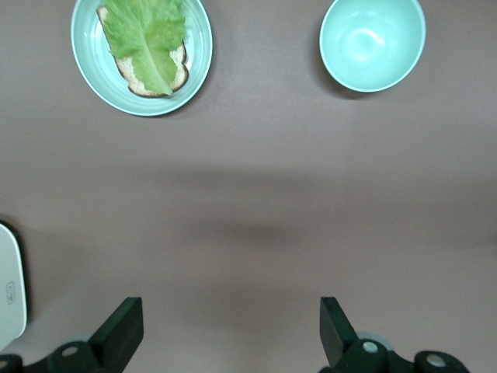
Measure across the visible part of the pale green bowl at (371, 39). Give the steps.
Physical span ≈ 13.1 cm
Edge pixels: (320, 46), (423, 46)
Span in the image = 423 - 320 = 103 px
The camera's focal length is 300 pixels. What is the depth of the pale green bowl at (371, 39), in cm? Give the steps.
Distance from the camera = focal length * physical span / span in the image = 300 * 13.1 / 103 = 38.2 cm
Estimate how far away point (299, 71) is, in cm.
44.7
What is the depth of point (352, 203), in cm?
49.3
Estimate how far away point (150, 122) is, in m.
0.47
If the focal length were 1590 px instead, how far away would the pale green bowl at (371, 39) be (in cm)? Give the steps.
Distance from the camera = focal length * physical span / span in the image = 1590 * 13.1 / 103 = 202.2 cm
